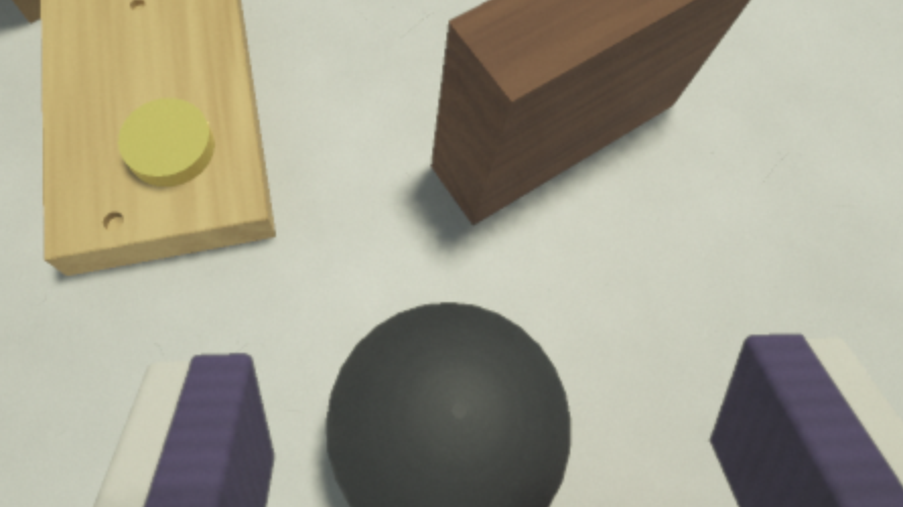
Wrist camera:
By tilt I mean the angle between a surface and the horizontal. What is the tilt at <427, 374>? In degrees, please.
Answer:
Around 21 deg
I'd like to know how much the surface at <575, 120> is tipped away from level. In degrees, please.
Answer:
Around 90 deg
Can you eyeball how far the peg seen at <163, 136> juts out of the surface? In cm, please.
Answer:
Around 0.9 cm
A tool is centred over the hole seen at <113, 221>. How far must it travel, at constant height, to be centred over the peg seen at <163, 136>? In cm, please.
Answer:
Around 3.1 cm
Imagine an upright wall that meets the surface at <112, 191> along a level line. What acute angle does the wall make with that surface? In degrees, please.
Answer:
Around 90 deg
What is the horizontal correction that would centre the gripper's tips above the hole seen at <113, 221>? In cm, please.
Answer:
Around 12.7 cm
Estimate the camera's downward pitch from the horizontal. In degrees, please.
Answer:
Around 71 deg
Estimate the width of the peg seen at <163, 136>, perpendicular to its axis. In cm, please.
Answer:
Around 2.9 cm
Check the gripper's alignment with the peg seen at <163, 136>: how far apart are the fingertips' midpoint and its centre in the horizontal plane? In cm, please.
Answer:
Around 13.3 cm
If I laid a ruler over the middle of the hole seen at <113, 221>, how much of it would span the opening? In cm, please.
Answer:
Around 0.7 cm
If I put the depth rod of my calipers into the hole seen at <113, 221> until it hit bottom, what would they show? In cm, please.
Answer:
Around 0.4 cm
